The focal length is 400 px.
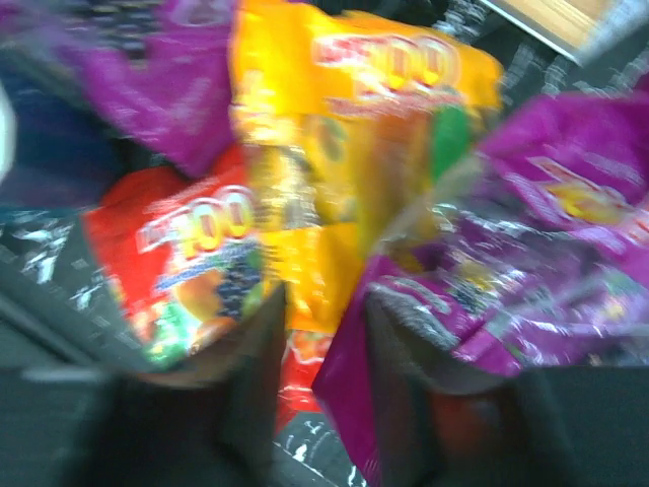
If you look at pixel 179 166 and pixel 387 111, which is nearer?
pixel 387 111

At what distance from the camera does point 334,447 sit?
0.286 metres

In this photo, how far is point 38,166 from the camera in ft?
0.610

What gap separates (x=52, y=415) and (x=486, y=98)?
21.7 centimetres

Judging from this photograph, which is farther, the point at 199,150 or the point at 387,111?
the point at 199,150

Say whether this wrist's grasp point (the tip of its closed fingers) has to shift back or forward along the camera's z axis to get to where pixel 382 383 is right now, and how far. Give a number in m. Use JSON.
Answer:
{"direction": "back", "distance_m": 0.042}

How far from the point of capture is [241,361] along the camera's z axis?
82 mm

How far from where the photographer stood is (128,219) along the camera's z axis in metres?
0.229

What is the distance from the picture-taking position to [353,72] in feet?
0.620

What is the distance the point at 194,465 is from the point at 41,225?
0.294 meters

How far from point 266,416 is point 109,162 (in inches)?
8.52

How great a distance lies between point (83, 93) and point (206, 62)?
0.069 meters

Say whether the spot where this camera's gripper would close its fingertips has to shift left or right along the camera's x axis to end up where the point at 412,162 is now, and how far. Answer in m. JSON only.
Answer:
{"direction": "right", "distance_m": 0.043}

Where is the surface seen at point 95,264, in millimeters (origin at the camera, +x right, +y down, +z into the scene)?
(-166, 12, 281)

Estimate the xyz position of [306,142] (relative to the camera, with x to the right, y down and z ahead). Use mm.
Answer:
(-10, -47, 177)

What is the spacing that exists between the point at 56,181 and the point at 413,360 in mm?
208

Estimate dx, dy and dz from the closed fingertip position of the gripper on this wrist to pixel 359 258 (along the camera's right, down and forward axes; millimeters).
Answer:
(16, -15, 36)

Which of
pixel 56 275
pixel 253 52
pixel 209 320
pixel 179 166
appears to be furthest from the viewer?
pixel 56 275

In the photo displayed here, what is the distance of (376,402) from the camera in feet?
0.404

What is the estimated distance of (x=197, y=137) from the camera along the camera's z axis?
22.4 cm

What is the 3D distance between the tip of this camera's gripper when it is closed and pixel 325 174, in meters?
0.061

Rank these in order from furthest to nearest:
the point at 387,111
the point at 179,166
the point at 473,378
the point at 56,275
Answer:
the point at 56,275 → the point at 179,166 → the point at 387,111 → the point at 473,378

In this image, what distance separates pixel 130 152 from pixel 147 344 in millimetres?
135

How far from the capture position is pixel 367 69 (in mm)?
189

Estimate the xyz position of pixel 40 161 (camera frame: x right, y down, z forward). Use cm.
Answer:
(-13.7, -4.1, 18.6)

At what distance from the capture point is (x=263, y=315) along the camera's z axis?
116 millimetres

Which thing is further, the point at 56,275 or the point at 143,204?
the point at 56,275
